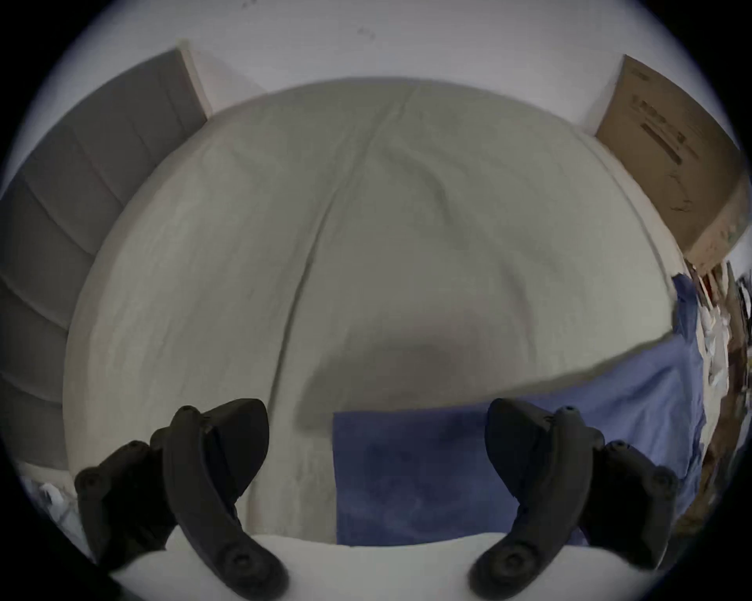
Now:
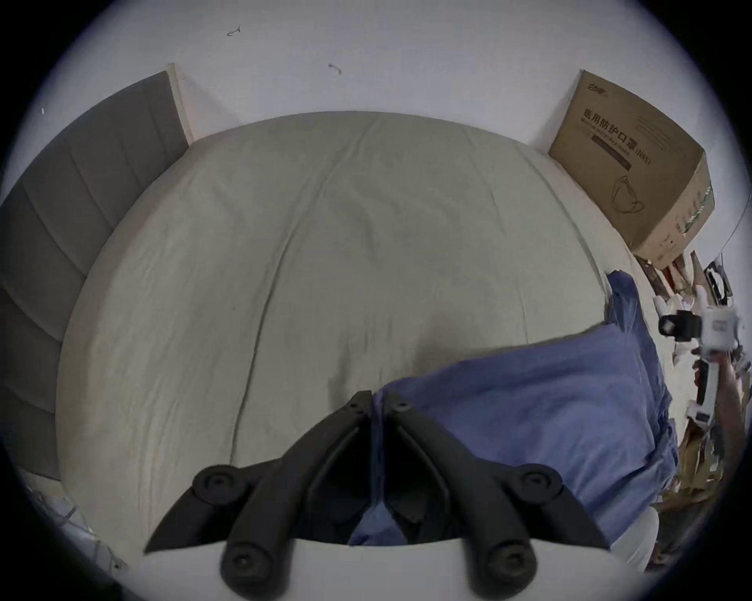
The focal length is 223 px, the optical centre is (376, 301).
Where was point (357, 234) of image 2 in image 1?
[424, 199]
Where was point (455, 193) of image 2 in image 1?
[527, 162]
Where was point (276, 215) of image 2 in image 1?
[311, 175]
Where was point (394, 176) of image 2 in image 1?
[455, 137]
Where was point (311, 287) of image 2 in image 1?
[368, 270]
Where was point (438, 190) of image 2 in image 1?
[508, 157]
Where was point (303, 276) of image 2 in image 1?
[354, 254]
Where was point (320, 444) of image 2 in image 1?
on the gripper
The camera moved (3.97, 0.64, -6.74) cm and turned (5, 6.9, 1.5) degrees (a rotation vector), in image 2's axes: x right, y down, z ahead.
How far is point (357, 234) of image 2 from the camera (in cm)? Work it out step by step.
Same point in image 1: (424, 199)
Lens distortion: too large to triangulate
Depth ≈ 25.3 cm
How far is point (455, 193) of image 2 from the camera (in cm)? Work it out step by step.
Same point in image 1: (527, 162)
Lens distortion: too large to triangulate
Depth ≈ 32.0 cm
